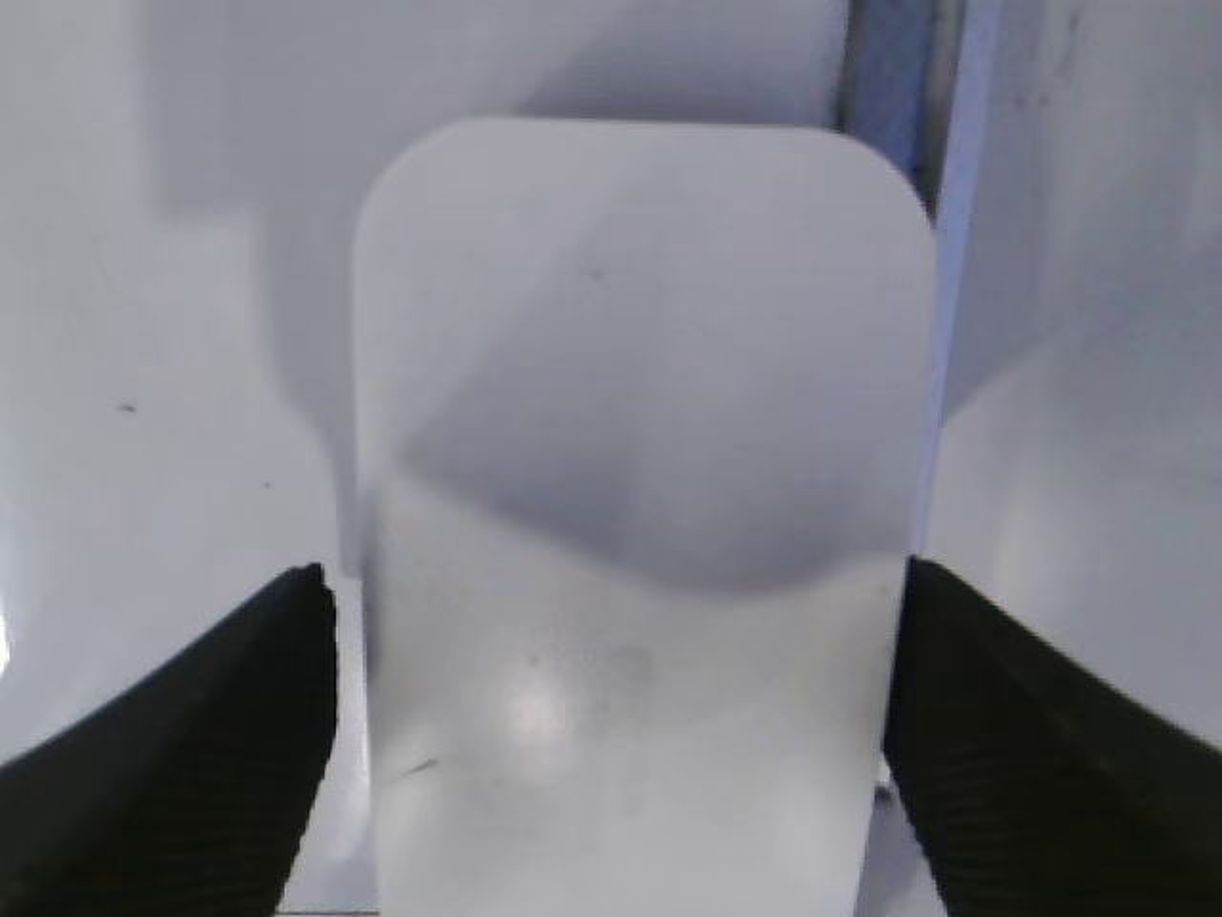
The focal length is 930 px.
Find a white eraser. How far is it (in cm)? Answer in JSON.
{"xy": [640, 383], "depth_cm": 10.1}
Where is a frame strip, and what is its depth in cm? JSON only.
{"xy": [886, 58], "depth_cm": 11.7}
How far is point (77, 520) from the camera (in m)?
0.137
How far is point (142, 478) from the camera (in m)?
0.135
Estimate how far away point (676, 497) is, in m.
0.104
